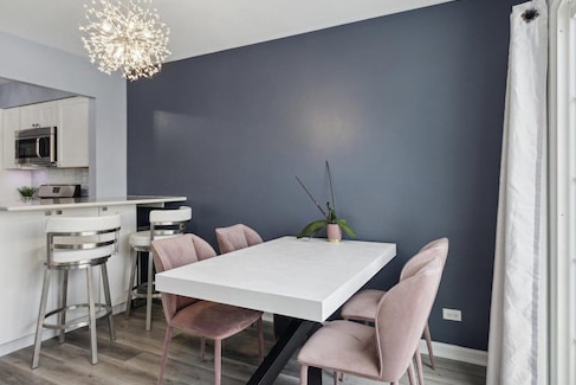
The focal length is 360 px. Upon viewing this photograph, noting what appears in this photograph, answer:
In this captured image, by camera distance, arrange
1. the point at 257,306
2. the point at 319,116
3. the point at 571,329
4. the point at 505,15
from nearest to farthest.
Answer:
the point at 257,306
the point at 571,329
the point at 505,15
the point at 319,116

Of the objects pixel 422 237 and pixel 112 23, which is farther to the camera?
pixel 422 237

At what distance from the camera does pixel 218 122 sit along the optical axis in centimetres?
362

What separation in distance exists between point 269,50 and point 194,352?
2644 mm

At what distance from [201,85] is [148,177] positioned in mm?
1228

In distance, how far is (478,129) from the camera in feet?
8.25

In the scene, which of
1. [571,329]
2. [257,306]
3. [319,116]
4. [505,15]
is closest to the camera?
[257,306]

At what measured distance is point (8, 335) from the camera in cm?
260

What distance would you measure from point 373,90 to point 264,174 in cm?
123

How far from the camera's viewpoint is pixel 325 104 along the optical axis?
3.06 m

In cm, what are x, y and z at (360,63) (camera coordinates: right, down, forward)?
(59, -106, 290)

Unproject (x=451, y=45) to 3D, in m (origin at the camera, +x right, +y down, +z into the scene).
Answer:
(1.19, -1.07, 2.58)

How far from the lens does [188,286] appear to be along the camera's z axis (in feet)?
5.45

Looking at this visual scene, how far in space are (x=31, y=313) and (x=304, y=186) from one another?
7.71 ft

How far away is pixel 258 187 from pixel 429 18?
1.99 m

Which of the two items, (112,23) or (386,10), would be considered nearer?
(112,23)

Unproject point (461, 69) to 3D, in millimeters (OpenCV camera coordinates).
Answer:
(1247, -885, 2550)

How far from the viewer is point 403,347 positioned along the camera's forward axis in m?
1.49

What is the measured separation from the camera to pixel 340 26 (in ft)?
9.74

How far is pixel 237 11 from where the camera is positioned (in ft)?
9.10

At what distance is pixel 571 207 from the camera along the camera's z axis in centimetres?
185

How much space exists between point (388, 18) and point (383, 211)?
4.99 feet

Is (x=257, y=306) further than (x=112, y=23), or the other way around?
(x=112, y=23)
